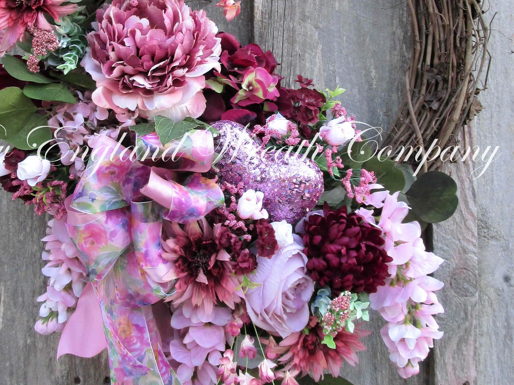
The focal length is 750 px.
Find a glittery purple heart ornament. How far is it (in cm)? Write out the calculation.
Pixel: (268, 172)
Edge pixels: (212, 125), (315, 204)
Apparent span = √((315 - 212)² + (204 - 125)²) = 130 px
Physical span ≈ 13.1 cm
Depth = focal length · physical span / apparent span = 750 · 13.1 / 130 = 75.6 cm
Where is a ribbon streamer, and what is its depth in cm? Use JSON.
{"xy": [135, 289], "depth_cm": 77.0}
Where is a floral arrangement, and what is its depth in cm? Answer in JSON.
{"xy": [185, 155], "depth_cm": 73.1}
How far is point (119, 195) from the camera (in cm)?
76.3
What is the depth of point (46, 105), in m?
0.79
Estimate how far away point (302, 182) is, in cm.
75.2
